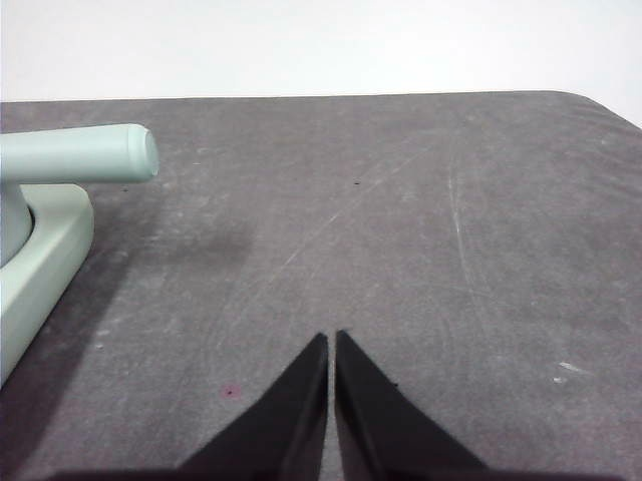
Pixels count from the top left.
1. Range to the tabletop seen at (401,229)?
approx. 382 mm
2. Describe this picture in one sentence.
A mostly bare, scuffed dark grey surface is seen from above, with part of a pale green object at the left edge and two dark pointed gripper fingers at the bottom.
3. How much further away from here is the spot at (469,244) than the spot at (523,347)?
approx. 90 mm
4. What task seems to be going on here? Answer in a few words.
Unclear; the gripper isn't holding anything visible
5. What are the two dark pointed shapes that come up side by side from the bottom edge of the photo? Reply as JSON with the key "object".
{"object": "gripper fingers"}
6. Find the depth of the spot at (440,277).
approx. 331 mm
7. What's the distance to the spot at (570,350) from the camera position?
approx. 274 mm
